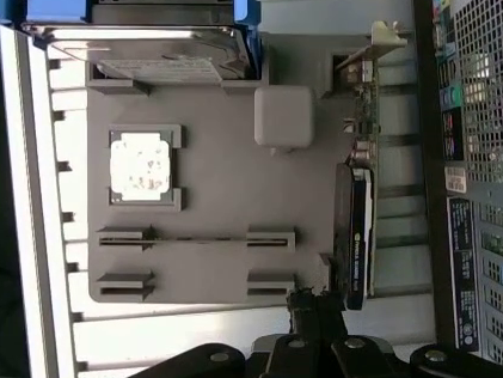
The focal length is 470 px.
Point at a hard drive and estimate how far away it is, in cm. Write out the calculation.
Pixel: (353, 230)
Edge pixels: (350, 309), (355, 168)
Span in the image = sqrt((355 - 350)**2 + (309 - 168)**2) = 141 px
Physical span ~ 8.9 cm
Distance = focal length * physical span / span in the image = 470 * 8.9 / 141 = 29.7 cm
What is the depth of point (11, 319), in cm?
119.2
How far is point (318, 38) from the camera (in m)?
0.361
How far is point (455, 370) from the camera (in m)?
0.097
